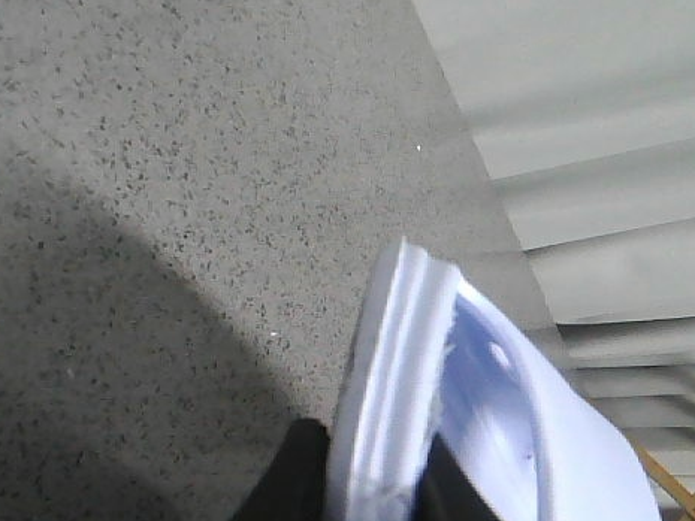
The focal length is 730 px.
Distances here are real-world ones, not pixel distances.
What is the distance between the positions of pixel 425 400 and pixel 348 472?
1.6cm

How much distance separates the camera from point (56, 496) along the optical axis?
204mm

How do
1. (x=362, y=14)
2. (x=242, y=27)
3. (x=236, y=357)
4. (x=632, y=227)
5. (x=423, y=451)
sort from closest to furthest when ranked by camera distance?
(x=423, y=451)
(x=236, y=357)
(x=242, y=27)
(x=362, y=14)
(x=632, y=227)

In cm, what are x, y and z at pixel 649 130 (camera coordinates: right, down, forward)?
(25.1, -10.8, 61.1)

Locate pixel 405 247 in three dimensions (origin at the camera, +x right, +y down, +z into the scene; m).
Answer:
(0.009, -0.002, 0.117)

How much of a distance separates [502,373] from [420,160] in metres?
0.369

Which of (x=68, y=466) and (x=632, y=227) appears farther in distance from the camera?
(x=632, y=227)

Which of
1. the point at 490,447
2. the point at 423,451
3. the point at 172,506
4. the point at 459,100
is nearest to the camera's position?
the point at 423,451

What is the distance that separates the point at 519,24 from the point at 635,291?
425mm

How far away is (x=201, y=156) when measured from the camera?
0.926 feet

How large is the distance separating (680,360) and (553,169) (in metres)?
0.483

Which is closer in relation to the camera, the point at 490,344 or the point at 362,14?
the point at 490,344

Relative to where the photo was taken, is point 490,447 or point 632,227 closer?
point 490,447

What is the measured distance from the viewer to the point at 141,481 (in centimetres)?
23.3

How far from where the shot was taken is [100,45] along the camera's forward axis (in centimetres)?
24.1

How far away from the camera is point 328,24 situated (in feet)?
1.311

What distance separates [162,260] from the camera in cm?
25.5

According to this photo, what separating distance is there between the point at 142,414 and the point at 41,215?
7.0cm

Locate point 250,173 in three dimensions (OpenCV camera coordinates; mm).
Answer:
(-41, -37, 312)

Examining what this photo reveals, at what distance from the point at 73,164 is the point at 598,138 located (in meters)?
0.507

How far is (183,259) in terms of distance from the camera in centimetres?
26.5

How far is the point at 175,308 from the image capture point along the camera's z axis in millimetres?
258

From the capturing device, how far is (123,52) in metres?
0.250
